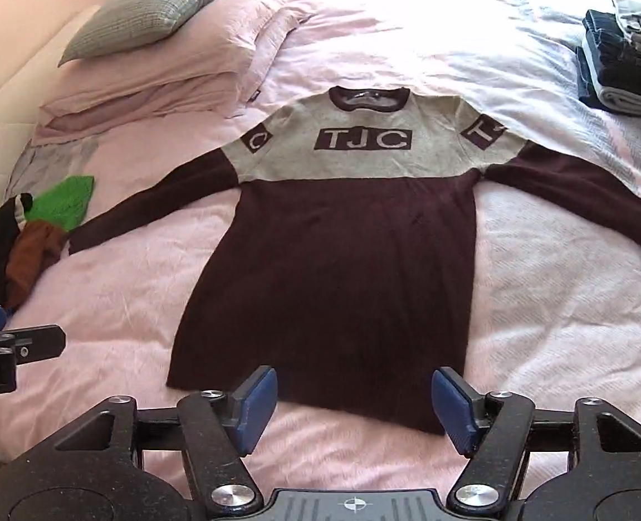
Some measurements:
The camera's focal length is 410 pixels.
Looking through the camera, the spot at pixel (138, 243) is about 67.3 centimeters away.
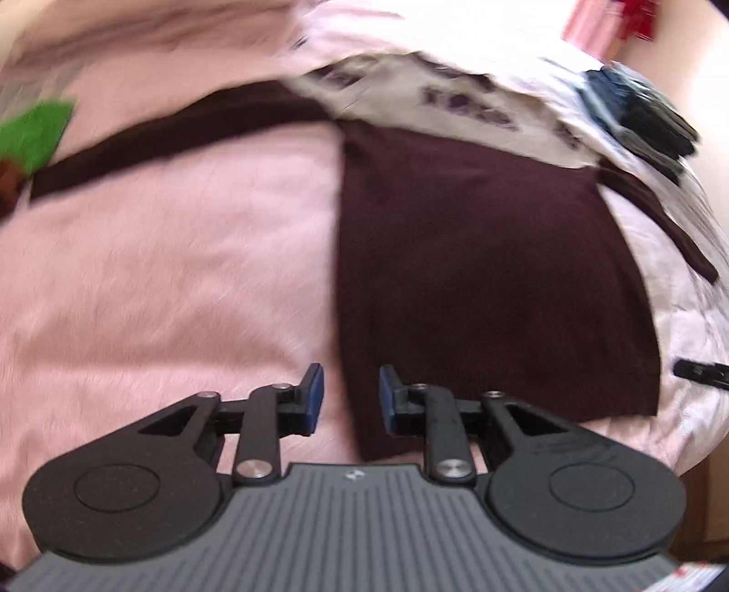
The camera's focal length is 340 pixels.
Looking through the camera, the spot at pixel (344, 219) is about 30.6 centimeters away.
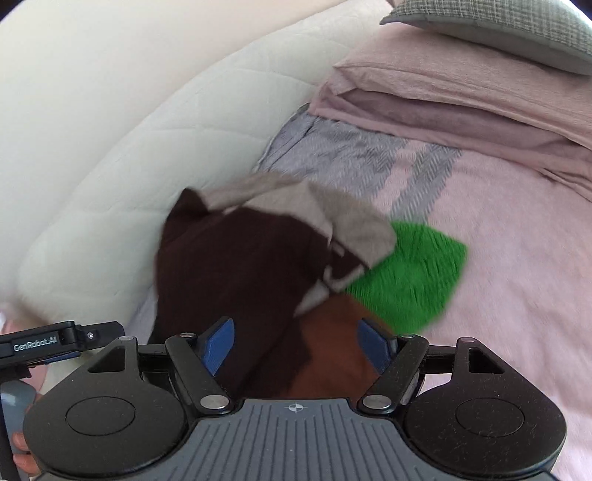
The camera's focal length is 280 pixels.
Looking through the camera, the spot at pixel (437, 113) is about 38.5 centimeters away.
